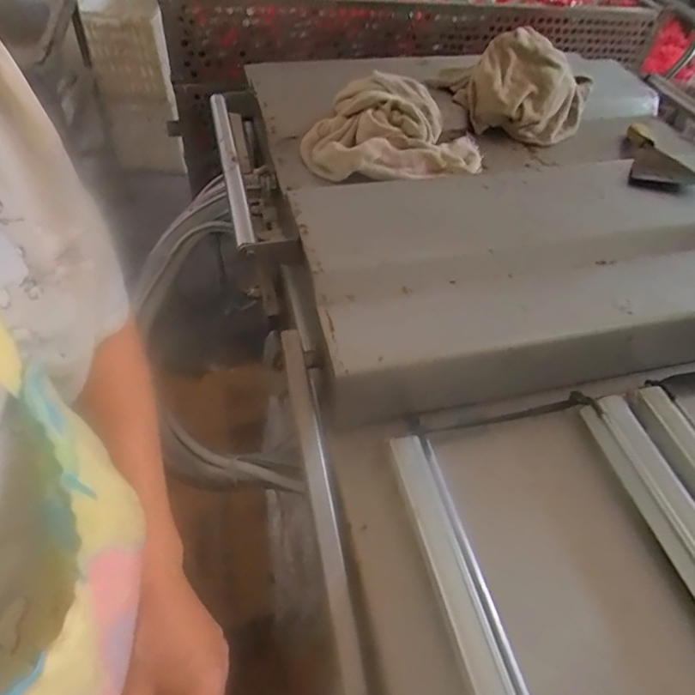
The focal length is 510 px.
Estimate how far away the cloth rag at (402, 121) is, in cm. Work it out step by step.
Edge pixels: (300, 155), (478, 147)
True size ≈ 25.0 cm
Size in the image = √((478 − 300)² + (155 − 147)²) = 178 px
Depth = focal length × true size ÷ size in the image = 510 × 25.0 ÷ 178 = 71.6 cm
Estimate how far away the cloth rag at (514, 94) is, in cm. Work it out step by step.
Edge pixels: (480, 55), (574, 133)
True size ≈ 19.4 cm
Size in the image = √((574 − 480)² + (133 − 55)²) = 122 px
Depth = focal length × true size ÷ size in the image = 510 × 19.4 ÷ 122 = 81.1 cm
